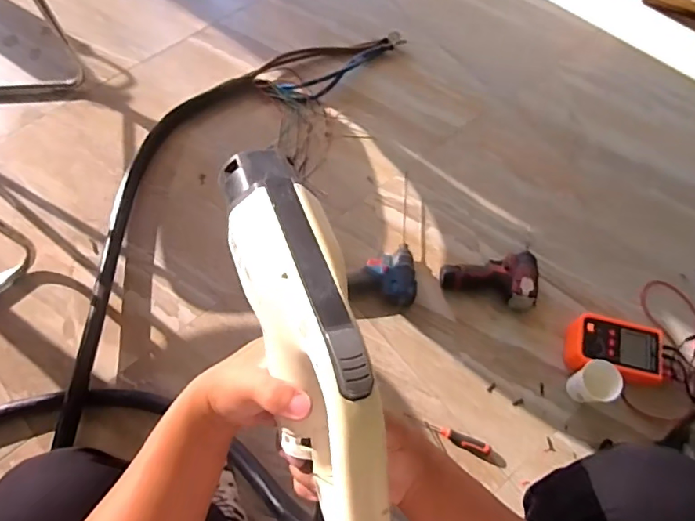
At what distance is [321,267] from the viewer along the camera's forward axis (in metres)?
0.331

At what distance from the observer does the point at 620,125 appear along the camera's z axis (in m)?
1.320

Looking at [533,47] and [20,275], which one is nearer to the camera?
[20,275]

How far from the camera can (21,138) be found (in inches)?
46.76

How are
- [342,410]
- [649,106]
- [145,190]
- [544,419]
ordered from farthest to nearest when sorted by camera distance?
[649,106] → [145,190] → [544,419] → [342,410]

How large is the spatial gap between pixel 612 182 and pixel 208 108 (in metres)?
0.966

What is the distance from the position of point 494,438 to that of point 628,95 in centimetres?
92.3

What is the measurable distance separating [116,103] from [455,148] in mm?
805

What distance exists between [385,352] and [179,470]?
69.3 centimetres

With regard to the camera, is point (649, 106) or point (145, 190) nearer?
point (145, 190)

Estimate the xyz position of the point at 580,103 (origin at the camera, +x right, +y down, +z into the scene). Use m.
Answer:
(0.594, -0.398, 1.346)

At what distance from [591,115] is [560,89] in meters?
0.105

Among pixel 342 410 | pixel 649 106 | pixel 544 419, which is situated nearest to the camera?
pixel 342 410

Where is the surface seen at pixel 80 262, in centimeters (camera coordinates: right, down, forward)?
(-54.5, 0.6, 104.4)

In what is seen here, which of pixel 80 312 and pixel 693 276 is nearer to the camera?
pixel 80 312

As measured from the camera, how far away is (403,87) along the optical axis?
1.313 metres

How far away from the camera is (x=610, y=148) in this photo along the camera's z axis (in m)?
1.290

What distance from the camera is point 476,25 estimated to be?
4.641 ft

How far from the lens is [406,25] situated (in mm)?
1401

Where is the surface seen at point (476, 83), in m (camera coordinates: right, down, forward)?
(0.334, -0.455, 1.370)

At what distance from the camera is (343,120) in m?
1.235

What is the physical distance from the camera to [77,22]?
1.387 meters

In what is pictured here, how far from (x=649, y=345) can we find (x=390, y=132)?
712 millimetres
